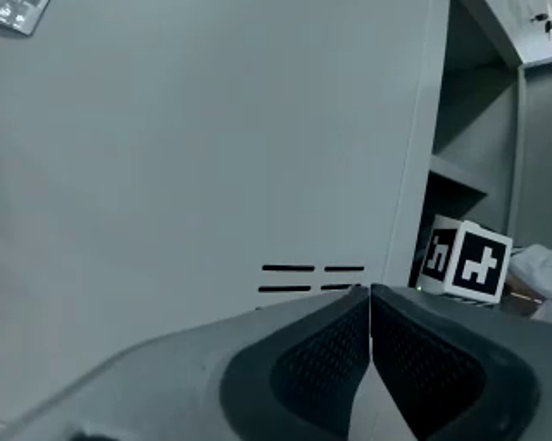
the point at column 318, row 161 depth estimate: 129 mm
viewer distance to the closed door at column 195, row 99: 101 mm
depth of the point at column 138, row 88: 92 mm
camera depth of the point at column 495, row 291: 182 mm
viewer distance to the point at column 340, row 310: 92 mm
the point at column 161, row 99 distance from viewpoint: 96 mm
camera-to-point at column 452, row 235 distance: 199 mm
the point at column 311, row 362 distance from viewpoint: 79 mm
